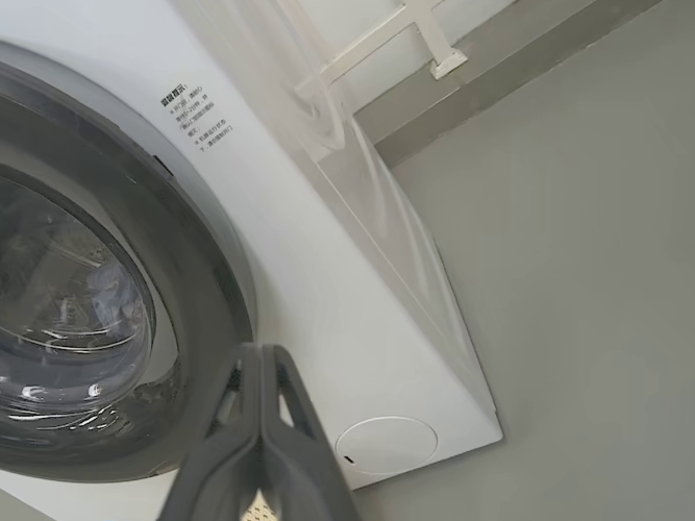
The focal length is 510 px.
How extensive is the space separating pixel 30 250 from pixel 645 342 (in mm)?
614

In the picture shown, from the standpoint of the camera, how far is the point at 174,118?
13.14 inches

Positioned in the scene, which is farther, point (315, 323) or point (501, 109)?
point (501, 109)

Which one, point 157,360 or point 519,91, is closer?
point 157,360

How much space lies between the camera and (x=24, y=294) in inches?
18.90

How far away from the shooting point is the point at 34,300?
489mm

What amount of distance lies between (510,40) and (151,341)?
0.989 meters

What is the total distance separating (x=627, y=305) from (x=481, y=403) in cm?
21.1

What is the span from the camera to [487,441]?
538 mm

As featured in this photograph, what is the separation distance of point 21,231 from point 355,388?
0.348 m

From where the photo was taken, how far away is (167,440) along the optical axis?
17.57 inches

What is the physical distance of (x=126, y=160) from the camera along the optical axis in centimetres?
30.2

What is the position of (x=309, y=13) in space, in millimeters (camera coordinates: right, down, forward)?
(-79, -527, 1104)

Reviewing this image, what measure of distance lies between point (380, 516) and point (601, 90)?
0.772 metres

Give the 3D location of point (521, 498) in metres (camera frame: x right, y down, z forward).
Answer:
(0.162, 0.226, 0.513)

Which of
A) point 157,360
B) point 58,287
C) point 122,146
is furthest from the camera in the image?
point 58,287

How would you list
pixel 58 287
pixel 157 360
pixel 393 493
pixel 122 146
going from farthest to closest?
pixel 393 493 → pixel 58 287 → pixel 157 360 → pixel 122 146

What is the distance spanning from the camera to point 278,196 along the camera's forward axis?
374mm

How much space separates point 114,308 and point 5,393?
147mm

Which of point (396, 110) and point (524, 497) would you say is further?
point (396, 110)

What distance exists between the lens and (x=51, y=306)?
0.500 m

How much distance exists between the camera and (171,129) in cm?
33.8

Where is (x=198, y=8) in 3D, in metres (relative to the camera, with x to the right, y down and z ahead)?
(-0.098, -0.169, 0.334)
